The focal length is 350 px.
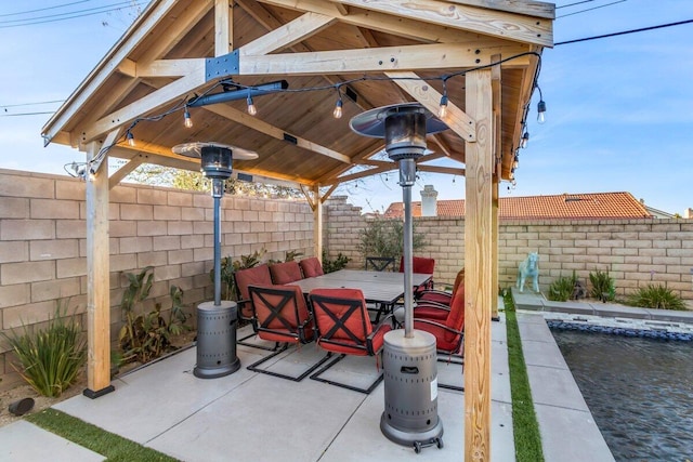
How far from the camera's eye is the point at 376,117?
2465 millimetres

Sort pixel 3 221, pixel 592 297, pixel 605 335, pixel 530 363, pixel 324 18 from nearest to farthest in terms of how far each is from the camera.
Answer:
pixel 324 18, pixel 3 221, pixel 530 363, pixel 605 335, pixel 592 297

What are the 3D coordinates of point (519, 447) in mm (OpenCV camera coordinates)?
(1154, 1447, 2330)

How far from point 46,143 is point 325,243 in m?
6.31

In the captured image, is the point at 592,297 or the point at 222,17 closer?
the point at 222,17

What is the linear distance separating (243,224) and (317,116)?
237cm

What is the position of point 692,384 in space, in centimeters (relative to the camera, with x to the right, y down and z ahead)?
(353, 157, 356)

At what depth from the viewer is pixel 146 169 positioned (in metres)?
11.9

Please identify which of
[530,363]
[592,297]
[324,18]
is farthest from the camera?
[592,297]

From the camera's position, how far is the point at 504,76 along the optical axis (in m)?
2.63

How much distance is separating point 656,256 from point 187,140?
7898 mm

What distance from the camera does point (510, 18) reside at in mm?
1839

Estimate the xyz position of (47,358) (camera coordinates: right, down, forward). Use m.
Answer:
(-2.66, 1.13, 3.09)

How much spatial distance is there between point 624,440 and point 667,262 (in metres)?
5.16

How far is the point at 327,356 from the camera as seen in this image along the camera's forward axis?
155 inches

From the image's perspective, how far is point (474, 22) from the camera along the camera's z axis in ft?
6.18

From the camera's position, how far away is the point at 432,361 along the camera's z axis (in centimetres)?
237

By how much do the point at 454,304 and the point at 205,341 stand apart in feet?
8.00

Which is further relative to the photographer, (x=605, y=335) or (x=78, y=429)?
(x=605, y=335)

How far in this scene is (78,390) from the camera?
326 cm

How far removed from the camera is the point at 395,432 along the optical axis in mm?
2404

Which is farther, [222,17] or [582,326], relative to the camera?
[582,326]

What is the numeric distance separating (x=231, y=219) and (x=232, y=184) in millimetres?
7036
